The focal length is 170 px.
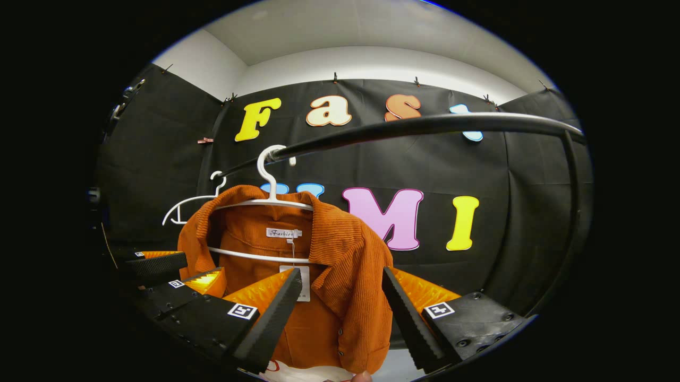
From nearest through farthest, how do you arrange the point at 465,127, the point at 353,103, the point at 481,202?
the point at 465,127, the point at 481,202, the point at 353,103

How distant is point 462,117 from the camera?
92 millimetres

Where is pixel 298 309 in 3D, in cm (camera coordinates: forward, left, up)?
(25.8, 8.5, -25.6)

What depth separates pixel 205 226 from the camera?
0.508 ft

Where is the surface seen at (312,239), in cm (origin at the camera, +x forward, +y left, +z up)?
(21.5, 3.9, -6.6)

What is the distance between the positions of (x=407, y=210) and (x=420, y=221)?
8.4 centimetres

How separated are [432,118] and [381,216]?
60.1 cm

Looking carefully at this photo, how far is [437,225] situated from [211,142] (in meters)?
1.36

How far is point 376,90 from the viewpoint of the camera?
2.547 ft

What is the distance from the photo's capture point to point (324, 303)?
0.27m

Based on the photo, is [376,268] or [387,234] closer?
[376,268]

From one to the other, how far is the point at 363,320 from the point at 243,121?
1.15 m

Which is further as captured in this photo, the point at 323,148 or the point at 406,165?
the point at 406,165

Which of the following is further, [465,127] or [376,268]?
[376,268]

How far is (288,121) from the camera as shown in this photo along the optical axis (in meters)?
0.79

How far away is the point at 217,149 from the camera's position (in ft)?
2.62

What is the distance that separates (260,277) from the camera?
0.24 m

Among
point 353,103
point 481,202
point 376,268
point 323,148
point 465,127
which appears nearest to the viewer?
point 465,127

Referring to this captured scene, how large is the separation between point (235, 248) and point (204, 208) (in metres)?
0.11

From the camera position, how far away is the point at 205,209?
0.523ft

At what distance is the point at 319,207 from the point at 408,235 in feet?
1.82

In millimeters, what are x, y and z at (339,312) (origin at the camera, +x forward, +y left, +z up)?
(264, 4, -265)

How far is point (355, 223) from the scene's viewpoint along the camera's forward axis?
258 mm
